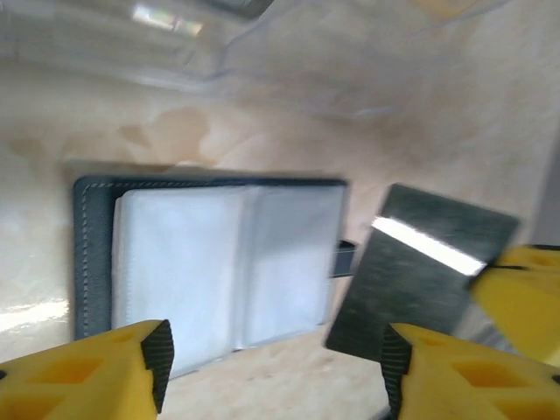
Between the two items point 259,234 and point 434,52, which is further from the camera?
point 434,52

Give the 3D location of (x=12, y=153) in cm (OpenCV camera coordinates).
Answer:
(-8.9, -2.0, 11.6)

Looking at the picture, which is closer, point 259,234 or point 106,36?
point 106,36

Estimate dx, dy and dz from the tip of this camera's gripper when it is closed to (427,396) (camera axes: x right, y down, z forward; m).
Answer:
(0.031, 0.004, -0.022)

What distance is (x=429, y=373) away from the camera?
7.1 centimetres

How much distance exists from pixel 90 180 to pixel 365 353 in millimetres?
137

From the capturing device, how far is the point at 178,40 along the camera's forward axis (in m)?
0.140

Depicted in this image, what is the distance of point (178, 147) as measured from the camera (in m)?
0.152

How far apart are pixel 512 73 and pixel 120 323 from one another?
0.416m

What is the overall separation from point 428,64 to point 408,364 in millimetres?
240

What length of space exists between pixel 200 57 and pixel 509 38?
1.078ft

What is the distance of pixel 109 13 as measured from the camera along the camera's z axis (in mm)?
123

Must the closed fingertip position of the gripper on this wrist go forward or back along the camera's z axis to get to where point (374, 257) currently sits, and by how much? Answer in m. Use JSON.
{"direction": "forward", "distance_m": 0.048}

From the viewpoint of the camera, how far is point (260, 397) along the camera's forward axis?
23.1cm

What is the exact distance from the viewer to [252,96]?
16.8 cm

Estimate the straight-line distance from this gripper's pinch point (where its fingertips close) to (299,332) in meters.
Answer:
0.133

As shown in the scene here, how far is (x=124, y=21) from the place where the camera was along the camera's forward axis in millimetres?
126

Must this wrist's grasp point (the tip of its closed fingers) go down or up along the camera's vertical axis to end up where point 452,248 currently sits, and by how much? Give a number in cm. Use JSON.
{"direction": "up", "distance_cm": 2.0}

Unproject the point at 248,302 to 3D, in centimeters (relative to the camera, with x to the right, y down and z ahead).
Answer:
(-1.4, 4.8, 18.7)

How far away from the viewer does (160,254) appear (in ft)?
0.481

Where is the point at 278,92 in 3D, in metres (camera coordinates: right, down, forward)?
(0.002, -0.062, 0.177)

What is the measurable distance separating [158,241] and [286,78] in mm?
104

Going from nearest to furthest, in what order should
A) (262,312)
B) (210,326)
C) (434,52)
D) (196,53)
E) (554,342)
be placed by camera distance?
(554,342) → (196,53) → (210,326) → (262,312) → (434,52)

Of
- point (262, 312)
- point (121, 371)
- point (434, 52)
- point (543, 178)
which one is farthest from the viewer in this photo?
point (543, 178)

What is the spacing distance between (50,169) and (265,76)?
0.103 m

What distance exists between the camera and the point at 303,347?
247 millimetres

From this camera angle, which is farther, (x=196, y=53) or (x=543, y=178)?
(x=543, y=178)
